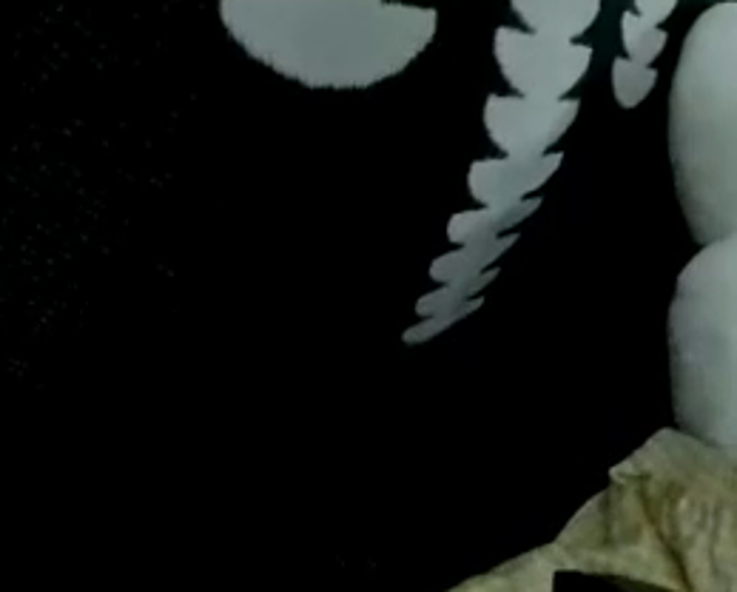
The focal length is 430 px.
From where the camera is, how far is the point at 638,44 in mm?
131

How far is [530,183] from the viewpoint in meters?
0.137

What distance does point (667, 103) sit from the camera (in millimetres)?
157

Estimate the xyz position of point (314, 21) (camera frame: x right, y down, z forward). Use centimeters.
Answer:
(-1.1, -5.0, 7.5)

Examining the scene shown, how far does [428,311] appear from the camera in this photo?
0.158m

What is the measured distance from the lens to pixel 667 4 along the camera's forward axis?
0.421 ft

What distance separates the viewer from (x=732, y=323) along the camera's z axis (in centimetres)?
11.1

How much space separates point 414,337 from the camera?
163 millimetres

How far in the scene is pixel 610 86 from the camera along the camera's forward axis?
13.4 centimetres

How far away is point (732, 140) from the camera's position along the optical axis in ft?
0.415

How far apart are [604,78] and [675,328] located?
0.094m

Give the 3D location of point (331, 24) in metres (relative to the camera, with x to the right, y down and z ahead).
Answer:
(-0.008, -0.051, 0.077)

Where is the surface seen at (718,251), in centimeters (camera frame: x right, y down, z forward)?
(12.4, -2.1, 12.5)

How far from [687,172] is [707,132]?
1.8cm
